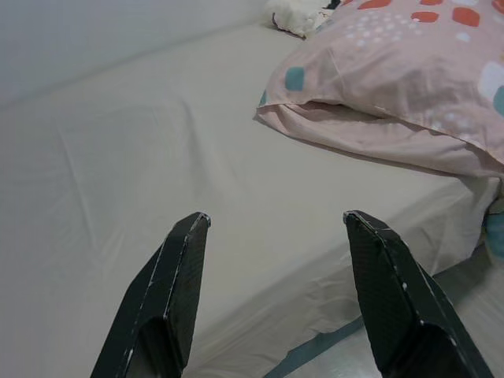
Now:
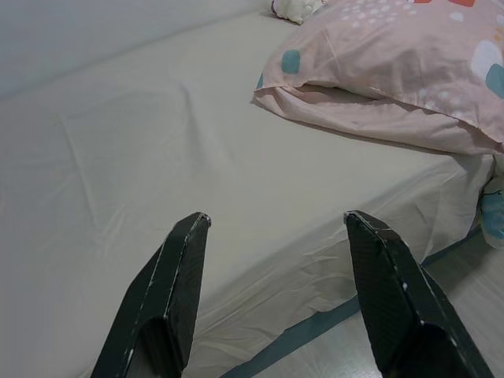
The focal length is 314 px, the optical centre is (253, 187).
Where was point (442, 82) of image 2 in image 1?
[449, 103]
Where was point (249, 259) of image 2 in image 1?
[253, 285]
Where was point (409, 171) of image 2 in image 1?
[416, 193]
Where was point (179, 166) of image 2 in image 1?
[180, 185]
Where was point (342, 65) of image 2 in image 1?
[347, 84]
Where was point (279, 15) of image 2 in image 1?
[279, 27]
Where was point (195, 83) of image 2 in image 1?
[196, 96]
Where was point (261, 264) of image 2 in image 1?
[265, 290]
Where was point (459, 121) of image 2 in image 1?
[466, 144]
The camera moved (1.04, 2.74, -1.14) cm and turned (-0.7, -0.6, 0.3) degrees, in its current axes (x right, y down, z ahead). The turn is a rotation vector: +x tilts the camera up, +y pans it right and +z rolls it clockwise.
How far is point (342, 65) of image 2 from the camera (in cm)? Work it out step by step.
Same point in image 1: (347, 84)
Lens distortion: small
Corrected for the turn = (347, 84) rotated by (0.7, 0.6, -0.3) degrees = (350, 79)
Disparity in y = 79 - 65 = 14 px
Pixels from centre = 79 - 187 = -108 px
Depth = (focal length * move down - pixels from centre * move ahead) / disparity = (314 * 2.74 - (-108) * (-1.14)) / 14 = (860.36 - 123.12) / 14 = 737.24 / 14 = 52.7 cm
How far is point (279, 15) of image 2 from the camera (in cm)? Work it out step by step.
Same point in image 1: (279, 27)
Lens distortion: small
Corrected for the turn = (279, 27) rotated by (0.7, 0.6, -0.3) degrees = (282, 22)
Disparity in y = 22 - 15 = 7 px, too small to triangulate
Estimated depth ~ 90.7 cm
